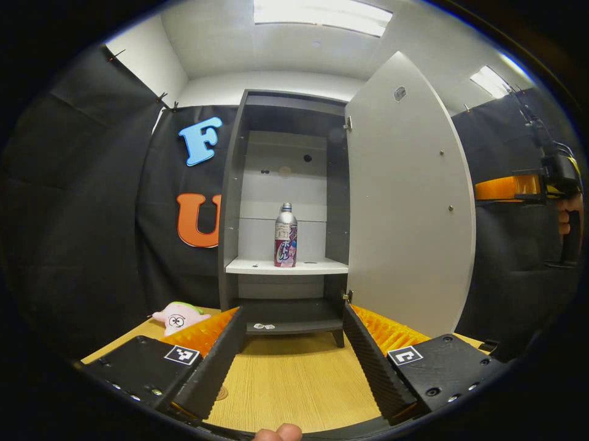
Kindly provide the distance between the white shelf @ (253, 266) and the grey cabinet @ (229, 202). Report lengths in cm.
20 cm
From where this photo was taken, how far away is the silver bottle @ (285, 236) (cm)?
51 cm
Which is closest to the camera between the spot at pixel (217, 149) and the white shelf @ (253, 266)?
The white shelf @ (253, 266)
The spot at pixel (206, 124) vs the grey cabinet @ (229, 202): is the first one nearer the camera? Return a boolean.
False
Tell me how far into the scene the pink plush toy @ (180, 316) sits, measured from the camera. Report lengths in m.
0.51 m
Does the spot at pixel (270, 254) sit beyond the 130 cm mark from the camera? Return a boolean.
False
